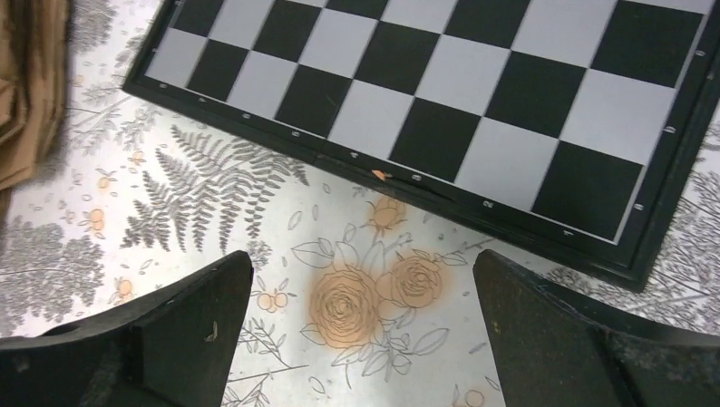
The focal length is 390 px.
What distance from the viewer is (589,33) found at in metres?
0.180

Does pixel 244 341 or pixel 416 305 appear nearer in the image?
pixel 416 305

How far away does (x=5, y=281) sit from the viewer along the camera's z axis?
0.956 feet

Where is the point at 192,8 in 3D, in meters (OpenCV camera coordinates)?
(-0.110, -0.128, 0.260)

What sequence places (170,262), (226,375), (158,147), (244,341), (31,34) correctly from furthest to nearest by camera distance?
(31,34)
(158,147)
(170,262)
(244,341)
(226,375)

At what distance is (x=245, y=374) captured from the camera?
21.9 centimetres

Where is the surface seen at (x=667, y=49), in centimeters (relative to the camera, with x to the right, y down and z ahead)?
(13.4, -6.7, 16.9)

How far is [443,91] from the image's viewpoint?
19.6 cm

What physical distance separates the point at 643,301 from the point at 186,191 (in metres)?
0.260

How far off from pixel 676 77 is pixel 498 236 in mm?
101

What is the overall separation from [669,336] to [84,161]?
13.62 inches

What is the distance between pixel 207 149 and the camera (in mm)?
259

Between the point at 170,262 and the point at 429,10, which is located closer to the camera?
the point at 429,10

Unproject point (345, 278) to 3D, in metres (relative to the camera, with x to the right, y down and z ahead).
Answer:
(-0.008, 0.041, 0.213)

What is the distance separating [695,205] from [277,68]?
22.1 centimetres

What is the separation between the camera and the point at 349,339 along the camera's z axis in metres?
0.206

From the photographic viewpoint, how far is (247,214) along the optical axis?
9.44 inches

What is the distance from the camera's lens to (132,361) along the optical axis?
0.075 meters

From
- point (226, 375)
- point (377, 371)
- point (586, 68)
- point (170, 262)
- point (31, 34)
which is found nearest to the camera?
point (226, 375)

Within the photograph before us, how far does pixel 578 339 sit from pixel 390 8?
193mm

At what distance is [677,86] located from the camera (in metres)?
0.165

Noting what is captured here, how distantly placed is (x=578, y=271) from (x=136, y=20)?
347 millimetres
